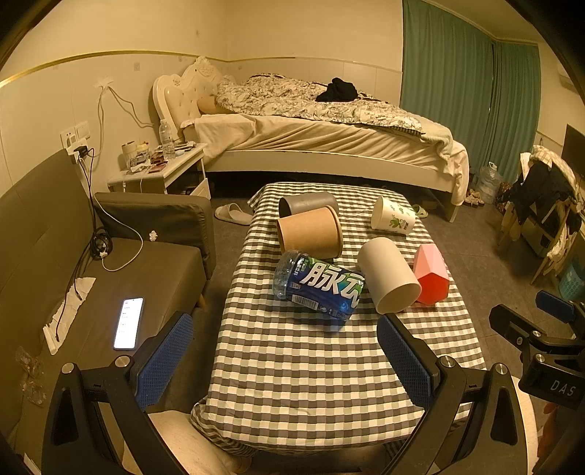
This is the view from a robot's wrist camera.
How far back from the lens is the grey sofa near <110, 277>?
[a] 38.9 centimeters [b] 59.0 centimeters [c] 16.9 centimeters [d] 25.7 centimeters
b
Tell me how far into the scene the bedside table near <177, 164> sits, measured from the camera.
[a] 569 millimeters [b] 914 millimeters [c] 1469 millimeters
b
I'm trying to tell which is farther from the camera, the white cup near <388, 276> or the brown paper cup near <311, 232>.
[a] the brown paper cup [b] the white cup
a
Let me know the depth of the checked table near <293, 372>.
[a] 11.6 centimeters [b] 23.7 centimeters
b
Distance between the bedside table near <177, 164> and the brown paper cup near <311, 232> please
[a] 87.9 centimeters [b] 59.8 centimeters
a
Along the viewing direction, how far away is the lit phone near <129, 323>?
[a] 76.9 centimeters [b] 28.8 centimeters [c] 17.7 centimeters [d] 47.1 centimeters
d
